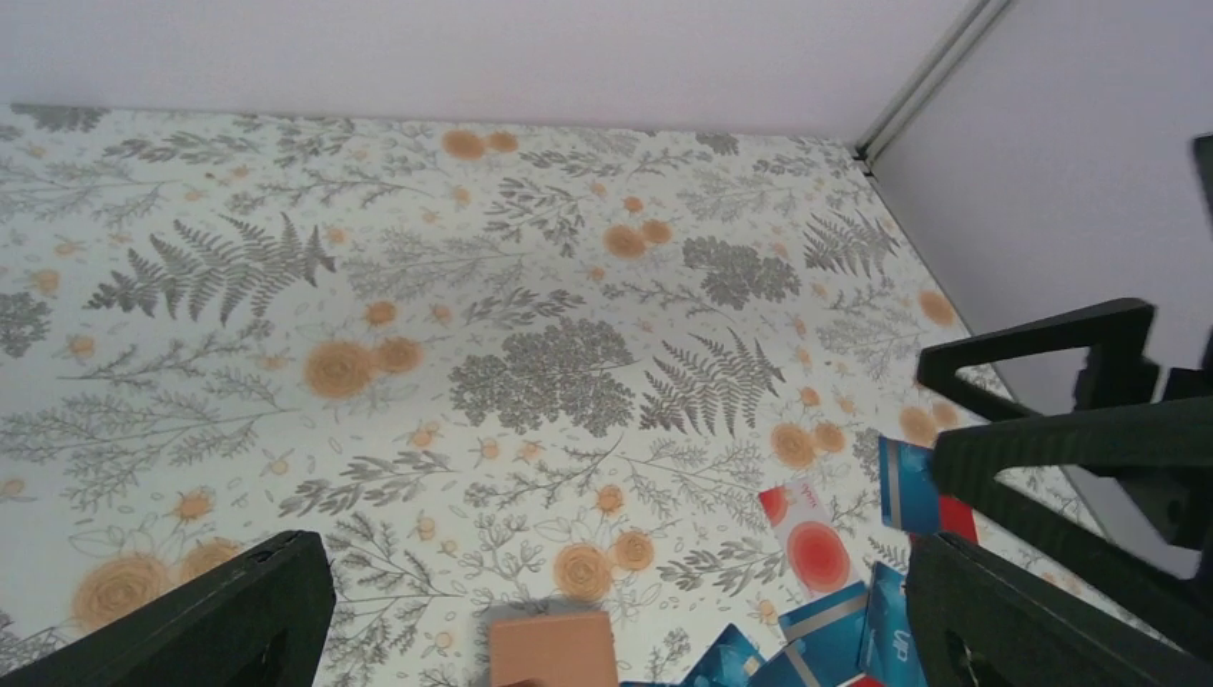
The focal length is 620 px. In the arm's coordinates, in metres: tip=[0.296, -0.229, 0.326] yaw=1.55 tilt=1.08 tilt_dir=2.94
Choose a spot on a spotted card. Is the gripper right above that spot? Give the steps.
Spotted card: pixel (810, 537)
Going straight down, the gripper lands: below the image
Offset right in the image ≈ 0.261 m
Offset up in the image ≈ 0.124 m
Image right, in the arm's axes = (cos(yaw), sin(yaw)) = (cos(1.55), sin(1.55)) = (0.021, 1.000)
Image up, in the arm's axes = (-sin(yaw), cos(yaw)) = (-1.000, 0.021)
Move = offset right × image right + offset up × image up = 0.261 × (0.021, 1.000) + 0.124 × (-1.000, 0.021) = (-0.119, 0.264) m
Goal = tip + move = (0.296, -0.229) + (-0.119, 0.264) = (0.177, 0.035) m
Length of the move = √((-0.119)² + 0.264²) = 0.290 m
Lined up (within 0.02 m)? 0.290 ≥ 0.02, so no
